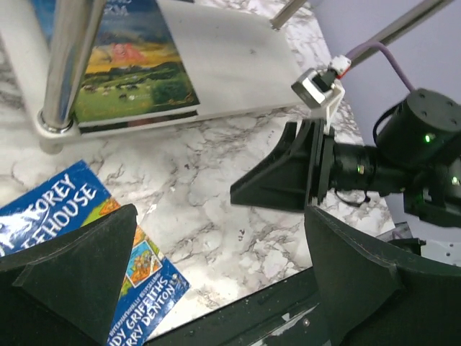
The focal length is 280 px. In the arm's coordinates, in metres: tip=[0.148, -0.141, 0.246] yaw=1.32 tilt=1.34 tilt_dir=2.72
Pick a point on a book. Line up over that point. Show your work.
Book: at (73, 200)
Spot straight below the gripper: (108, 260)
Gap right in the picture ~ -0.053 m
Gap up in the picture ~ 0.055 m
Picture right, in the arm's axes = (cos(yaw), sin(yaw)) = (cos(1.32), sin(1.32)) = (0.248, 0.969)
Picture up, in the arm's axes = (-sin(yaw), cos(yaw)) = (-0.969, 0.248)
Move = gap right * picture right + gap up * picture up = -0.053 * (0.248, 0.969) + 0.055 * (-0.969, 0.248) = (-0.066, -0.038) m
Goal = tip + move = (0.148, -0.141) + (-0.066, -0.038) = (0.082, -0.179) m
Distance to move = sqrt((-0.066)**2 + (-0.038)**2) = 0.076 m
Lined up to begin with (within 0.02 m)? 0.076 >= 0.02, so no
